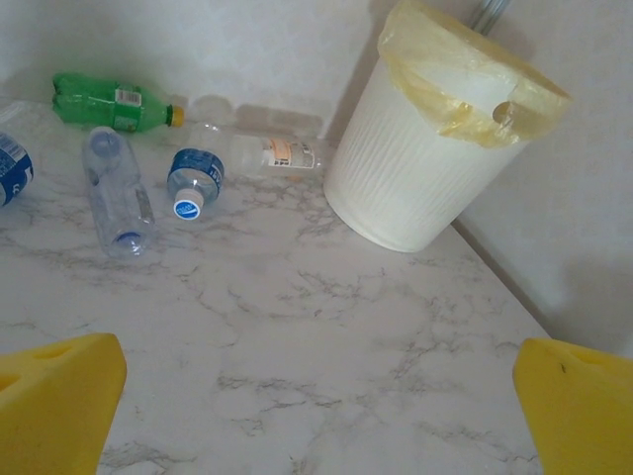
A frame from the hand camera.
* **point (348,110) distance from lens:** 783 mm
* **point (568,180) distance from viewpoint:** 666 mm
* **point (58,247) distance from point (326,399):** 301 mm
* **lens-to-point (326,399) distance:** 382 mm
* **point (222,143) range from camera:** 615 mm
